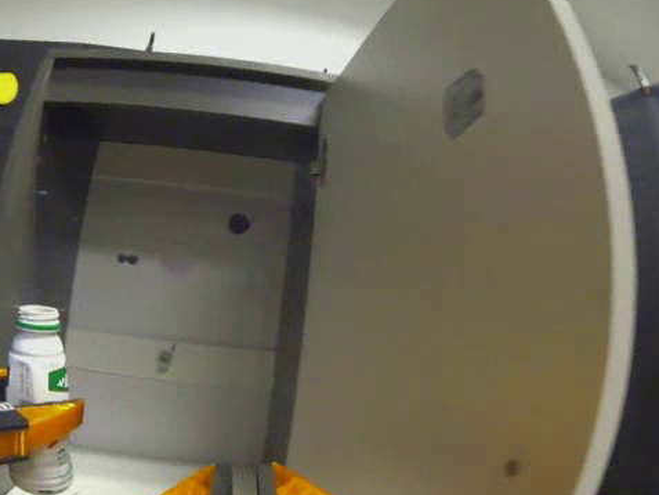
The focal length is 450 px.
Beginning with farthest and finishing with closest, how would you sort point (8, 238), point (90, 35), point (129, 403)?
point (90, 35) → point (129, 403) → point (8, 238)

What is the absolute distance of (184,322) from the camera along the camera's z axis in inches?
26.17

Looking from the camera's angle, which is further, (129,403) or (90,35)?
(90,35)

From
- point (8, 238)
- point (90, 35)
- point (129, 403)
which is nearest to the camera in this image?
point (8, 238)

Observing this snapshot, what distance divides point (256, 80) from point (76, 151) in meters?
0.313

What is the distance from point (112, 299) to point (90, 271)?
0.064 meters

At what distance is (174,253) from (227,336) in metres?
0.175

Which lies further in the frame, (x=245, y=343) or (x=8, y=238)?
(x=245, y=343)

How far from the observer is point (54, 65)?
448 mm

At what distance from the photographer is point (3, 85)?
2.807ft

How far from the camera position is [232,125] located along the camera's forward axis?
21.45 inches

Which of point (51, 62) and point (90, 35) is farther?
point (90, 35)

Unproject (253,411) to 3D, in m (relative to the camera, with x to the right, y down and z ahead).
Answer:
(-0.115, 0.299, 0.665)

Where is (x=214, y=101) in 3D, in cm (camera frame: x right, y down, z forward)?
(-12.9, -19.8, 48.9)

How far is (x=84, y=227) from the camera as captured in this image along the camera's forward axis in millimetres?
649

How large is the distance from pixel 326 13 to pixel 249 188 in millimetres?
1106

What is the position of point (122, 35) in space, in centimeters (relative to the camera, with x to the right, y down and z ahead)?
(-59.6, -75.5, 111.5)

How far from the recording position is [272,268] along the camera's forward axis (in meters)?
0.732

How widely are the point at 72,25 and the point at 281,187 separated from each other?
3.295 ft

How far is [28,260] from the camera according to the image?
447 millimetres

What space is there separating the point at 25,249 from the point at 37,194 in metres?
0.084

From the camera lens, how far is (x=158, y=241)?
685mm

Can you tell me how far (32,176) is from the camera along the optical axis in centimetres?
44.5
